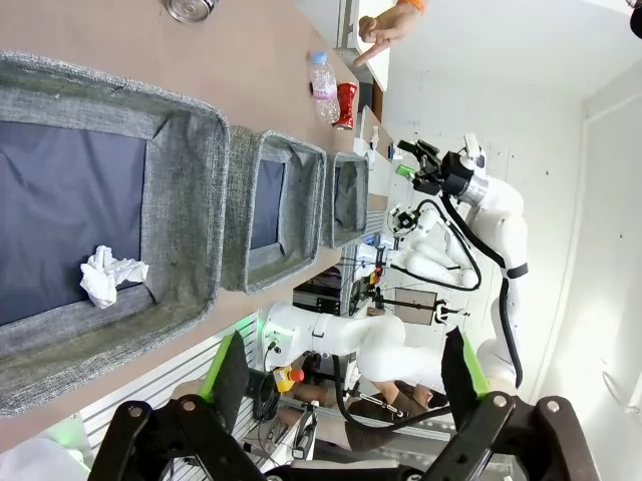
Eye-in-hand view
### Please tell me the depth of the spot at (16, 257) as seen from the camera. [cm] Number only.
21.7

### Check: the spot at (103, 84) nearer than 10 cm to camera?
No.

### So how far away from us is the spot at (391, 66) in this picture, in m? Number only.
3.369

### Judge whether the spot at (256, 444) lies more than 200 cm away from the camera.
No.

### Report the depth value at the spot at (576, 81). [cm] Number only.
240.7

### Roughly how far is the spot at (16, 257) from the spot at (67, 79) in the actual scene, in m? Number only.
0.148

